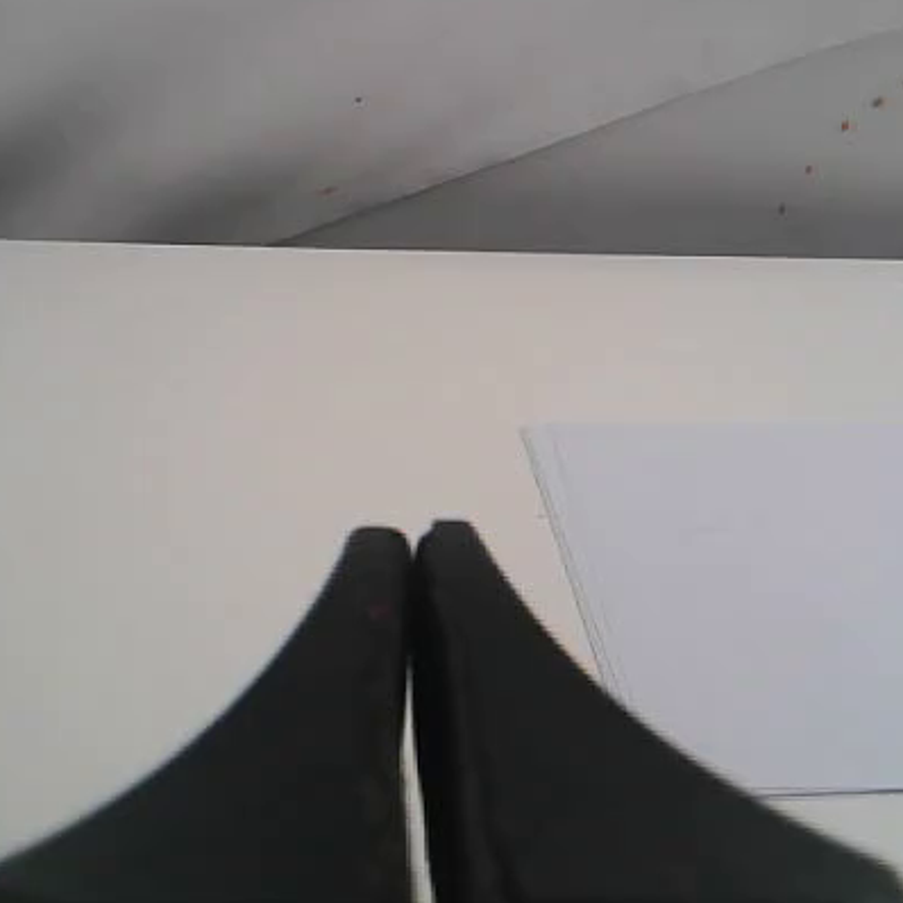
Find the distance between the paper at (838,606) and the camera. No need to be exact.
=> approximately 44 centimetres
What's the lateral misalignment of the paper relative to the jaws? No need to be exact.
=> 17 centimetres to the right
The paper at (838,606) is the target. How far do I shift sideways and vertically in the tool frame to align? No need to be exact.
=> 17 centimetres to the right / 17 centimetres down
